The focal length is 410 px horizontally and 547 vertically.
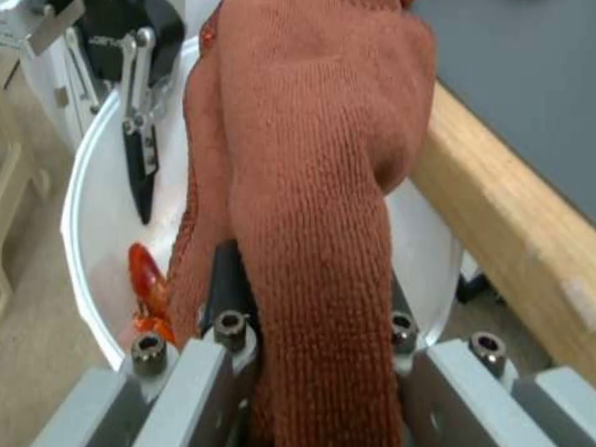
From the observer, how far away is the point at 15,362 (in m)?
0.83

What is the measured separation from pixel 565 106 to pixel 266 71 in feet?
0.48

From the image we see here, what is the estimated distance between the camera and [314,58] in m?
0.13

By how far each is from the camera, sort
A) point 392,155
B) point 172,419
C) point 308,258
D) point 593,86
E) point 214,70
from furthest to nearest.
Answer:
point 593,86
point 214,70
point 392,155
point 308,258
point 172,419

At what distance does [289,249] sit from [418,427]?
38 mm

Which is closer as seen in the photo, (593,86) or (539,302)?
(539,302)

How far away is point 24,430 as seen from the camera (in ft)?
2.50

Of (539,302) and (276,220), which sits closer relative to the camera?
(276,220)

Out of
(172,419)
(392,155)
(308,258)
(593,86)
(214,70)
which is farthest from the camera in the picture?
(593,86)

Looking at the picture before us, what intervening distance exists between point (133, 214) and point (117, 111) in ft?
0.20

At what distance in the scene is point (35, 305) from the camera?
908 millimetres

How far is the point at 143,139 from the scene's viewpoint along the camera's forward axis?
0.988ft

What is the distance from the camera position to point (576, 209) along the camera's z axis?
15.8 cm

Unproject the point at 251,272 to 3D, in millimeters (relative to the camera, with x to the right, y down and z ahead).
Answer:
(-11, 8, 92)

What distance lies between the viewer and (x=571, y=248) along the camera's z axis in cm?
14.7

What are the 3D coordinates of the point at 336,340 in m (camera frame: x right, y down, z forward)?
(0.008, 0.018, 0.085)

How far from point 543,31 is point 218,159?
0.638ft

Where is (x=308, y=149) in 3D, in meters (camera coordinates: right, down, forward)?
(0.002, -0.013, 0.099)

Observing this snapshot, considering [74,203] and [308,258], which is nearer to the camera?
[308,258]

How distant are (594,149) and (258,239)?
6.22 inches

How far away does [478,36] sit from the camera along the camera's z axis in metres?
0.22

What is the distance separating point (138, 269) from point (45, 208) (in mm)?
961

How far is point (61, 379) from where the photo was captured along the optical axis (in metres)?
0.81
